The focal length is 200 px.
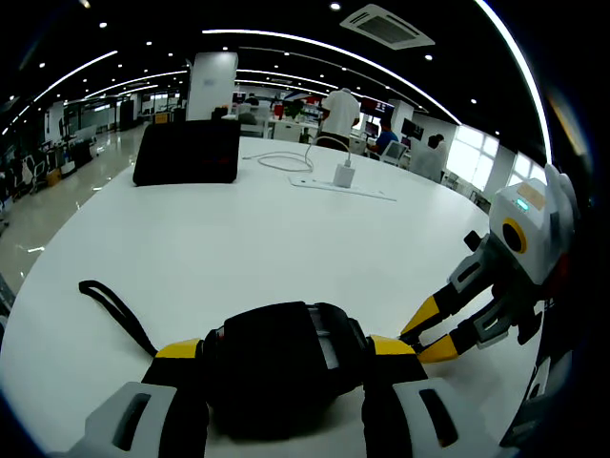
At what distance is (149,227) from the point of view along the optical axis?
22.9cm

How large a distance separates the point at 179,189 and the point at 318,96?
6526 mm

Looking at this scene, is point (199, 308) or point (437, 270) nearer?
point (199, 308)

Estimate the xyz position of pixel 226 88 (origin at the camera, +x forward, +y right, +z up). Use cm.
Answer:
(396.3, -172.3, 402.6)

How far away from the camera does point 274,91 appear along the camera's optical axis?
4865mm

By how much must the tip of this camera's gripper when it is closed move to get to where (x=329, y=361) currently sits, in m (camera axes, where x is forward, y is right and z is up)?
(-0.053, 0.010, 0.016)

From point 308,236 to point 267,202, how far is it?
10.4 cm

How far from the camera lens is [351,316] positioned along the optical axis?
0.181 m

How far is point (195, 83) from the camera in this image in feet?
11.677

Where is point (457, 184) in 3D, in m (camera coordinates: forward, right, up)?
(3.824, 4.335, 1.513)

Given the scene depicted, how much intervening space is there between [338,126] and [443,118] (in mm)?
4780

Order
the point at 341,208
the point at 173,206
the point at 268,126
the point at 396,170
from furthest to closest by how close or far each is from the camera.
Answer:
the point at 268,126 > the point at 396,170 > the point at 341,208 > the point at 173,206

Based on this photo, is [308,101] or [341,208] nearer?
[341,208]

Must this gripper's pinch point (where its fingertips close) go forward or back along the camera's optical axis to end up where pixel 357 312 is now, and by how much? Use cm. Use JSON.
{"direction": "forward", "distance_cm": 7.1}

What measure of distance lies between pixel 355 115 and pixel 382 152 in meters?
0.728

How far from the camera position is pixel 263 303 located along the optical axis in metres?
0.178

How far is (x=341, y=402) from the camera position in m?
0.113

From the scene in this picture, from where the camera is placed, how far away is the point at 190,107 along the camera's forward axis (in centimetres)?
392.0

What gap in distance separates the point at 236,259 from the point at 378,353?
174 mm

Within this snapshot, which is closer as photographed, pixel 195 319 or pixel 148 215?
pixel 195 319

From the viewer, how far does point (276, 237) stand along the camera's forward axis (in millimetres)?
263

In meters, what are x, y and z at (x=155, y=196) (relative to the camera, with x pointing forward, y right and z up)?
(0.297, -0.244, 0.083)

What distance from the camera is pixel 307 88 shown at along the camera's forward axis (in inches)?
190.58

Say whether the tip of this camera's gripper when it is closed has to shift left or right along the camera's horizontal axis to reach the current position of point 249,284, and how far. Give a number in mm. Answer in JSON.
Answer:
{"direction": "left", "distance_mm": 46}

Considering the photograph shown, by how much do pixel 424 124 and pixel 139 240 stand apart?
7522mm

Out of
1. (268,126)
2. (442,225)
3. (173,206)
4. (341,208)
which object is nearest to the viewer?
(173,206)

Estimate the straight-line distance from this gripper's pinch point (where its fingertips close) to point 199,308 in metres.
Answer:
0.095
